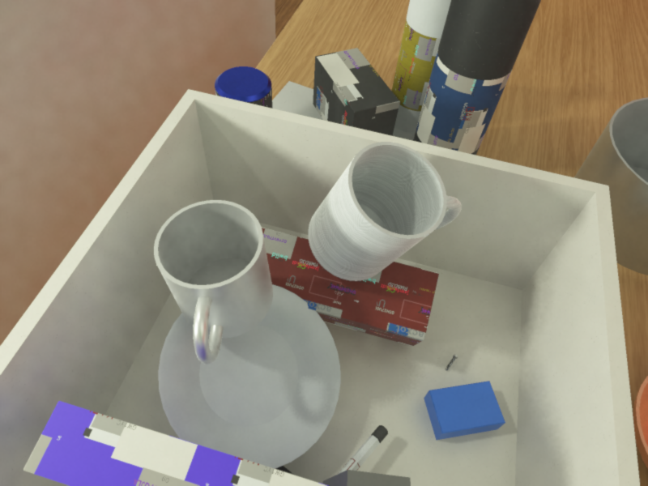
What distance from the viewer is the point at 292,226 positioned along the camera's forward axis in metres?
0.586

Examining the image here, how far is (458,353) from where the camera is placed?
511mm

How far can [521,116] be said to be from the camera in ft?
2.486

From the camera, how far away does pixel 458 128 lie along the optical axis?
59.8cm

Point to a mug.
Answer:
(211, 258)

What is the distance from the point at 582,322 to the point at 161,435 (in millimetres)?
321

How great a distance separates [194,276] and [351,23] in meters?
0.649

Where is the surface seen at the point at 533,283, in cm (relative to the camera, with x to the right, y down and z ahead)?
(22.6, 4.4, 53.0)

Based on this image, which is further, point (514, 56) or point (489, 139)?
point (489, 139)

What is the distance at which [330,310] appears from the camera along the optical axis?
455 mm

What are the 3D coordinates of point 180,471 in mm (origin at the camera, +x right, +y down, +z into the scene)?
(-84, 133, 285)

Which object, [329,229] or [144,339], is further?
[144,339]

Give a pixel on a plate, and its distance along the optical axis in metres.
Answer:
[254, 385], 0.428 metres

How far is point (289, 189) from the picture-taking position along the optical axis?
53.6cm

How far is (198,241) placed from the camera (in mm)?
405

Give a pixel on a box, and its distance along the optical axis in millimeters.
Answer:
(353,92), 633 millimeters

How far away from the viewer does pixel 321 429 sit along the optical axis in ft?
1.372

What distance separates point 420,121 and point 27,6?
0.603m

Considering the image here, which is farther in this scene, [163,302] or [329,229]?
[163,302]

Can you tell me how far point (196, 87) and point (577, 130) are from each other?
94.3 cm
